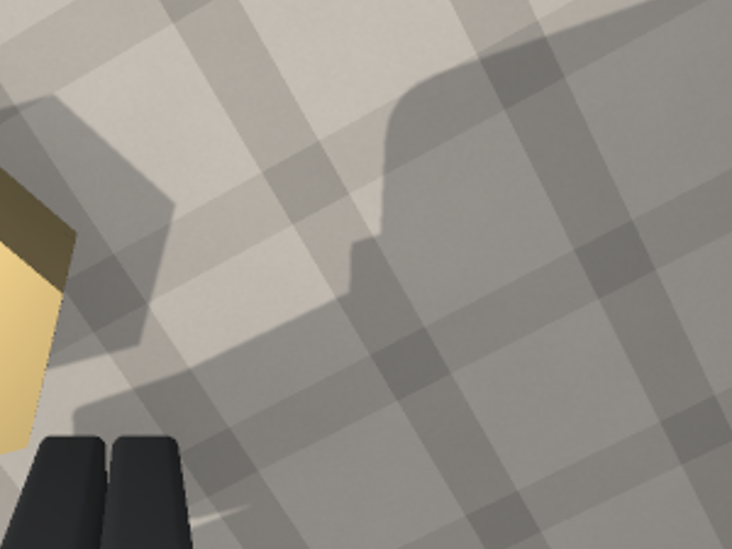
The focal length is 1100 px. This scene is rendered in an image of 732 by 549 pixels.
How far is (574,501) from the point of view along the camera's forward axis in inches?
7.08

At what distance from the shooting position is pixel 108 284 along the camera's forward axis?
0.15 meters

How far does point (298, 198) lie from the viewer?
152 mm

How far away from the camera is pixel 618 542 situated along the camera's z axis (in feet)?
0.60

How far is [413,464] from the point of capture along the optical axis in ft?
0.57

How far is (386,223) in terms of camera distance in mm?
156

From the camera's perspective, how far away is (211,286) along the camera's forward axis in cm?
15.6
